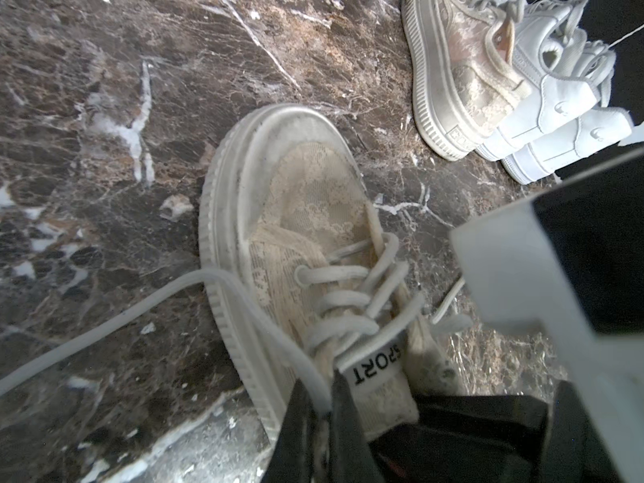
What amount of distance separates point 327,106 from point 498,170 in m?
0.280

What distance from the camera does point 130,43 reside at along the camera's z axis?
15.0 cm

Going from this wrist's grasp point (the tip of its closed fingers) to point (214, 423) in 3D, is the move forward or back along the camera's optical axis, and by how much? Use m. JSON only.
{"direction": "forward", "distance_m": 0.035}

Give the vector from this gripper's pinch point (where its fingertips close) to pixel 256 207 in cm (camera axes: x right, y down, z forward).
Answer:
(-2.8, -6.3, 2.9)

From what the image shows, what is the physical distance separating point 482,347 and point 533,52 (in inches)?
11.59

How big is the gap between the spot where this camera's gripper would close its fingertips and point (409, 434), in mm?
41

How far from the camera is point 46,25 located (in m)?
0.129

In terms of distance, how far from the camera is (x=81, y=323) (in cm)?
11.3

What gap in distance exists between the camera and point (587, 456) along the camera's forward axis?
0.081m

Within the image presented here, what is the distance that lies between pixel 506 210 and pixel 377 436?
95 millimetres

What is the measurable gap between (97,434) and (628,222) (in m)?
0.174

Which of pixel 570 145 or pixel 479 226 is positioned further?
pixel 570 145

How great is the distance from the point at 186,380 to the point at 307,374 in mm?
79

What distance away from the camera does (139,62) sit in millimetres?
150

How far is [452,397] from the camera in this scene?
0.375ft

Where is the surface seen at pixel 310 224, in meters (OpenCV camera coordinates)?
(-0.006, -0.009, 0.141)

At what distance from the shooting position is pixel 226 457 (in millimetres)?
131

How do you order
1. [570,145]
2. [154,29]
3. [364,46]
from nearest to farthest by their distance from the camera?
[154,29]
[364,46]
[570,145]

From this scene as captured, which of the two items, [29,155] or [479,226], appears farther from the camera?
[29,155]

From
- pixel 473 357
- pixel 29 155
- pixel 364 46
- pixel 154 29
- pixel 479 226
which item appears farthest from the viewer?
pixel 364 46

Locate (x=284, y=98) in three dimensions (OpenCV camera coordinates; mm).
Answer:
(-28, -101, 202)

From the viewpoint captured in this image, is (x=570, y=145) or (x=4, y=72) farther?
(x=570, y=145)

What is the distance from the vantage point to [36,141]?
0.386ft

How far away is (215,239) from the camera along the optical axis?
0.126 m

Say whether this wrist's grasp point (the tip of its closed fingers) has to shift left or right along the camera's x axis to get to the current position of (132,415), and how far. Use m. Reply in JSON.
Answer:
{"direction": "left", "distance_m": 0.079}

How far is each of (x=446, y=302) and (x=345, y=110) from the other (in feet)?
0.599

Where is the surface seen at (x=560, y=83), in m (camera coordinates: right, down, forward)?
(0.238, -0.148, 0.274)
